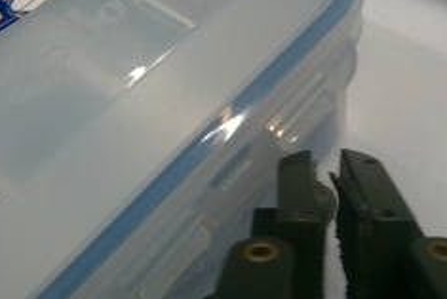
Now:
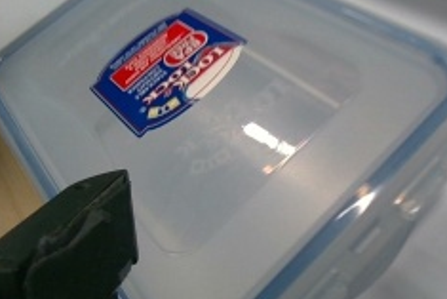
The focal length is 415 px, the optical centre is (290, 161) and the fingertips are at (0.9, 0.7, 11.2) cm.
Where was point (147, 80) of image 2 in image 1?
out of view
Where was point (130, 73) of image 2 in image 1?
out of view
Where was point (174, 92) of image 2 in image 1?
out of view
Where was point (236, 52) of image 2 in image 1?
out of view
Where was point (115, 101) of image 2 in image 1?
out of view
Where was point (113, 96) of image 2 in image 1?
out of view
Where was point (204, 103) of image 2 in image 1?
[34, 17]
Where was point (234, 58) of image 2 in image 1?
out of view
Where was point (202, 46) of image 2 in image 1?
out of view
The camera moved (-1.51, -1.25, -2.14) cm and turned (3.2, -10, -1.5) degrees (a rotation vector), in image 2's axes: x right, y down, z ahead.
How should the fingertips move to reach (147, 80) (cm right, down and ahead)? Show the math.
Same point in image 1: out of view, so can't triangulate
Estimated depth ≈ 15.6 cm
Right of the camera = (x - centre x) · depth / focal length = (147 - 290) · 15.6 / 415 = -5.4 cm
Down from the camera = (y - centre y) · depth / focal length = (80 - 161) · 15.6 / 415 = -3.0 cm
Offset = (right, down, depth) - fingertips = (-5.4, -3.0, 15.6) - (0.9, 0.7, 11.2) = (-6.3, -3.7, 4.4) cm
Between the fingers? no
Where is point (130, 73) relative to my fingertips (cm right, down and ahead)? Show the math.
Same point in image 1: out of view, so can't triangulate
Estimated depth ≈ 16.1 cm
Right of the camera = (x - centre x) · depth / focal length = (130 - 290) · 16.1 / 415 = -6.2 cm
Down from the camera = (y - centre y) · depth / focal length = (73 - 161) · 16.1 / 415 = -3.4 cm
Offset = (right, down, depth) - fingertips = (-6.2, -3.4, 16.1) - (0.9, 0.7, 11.2) = (-7.1, -4.1, 4.9) cm
Between the fingers? no
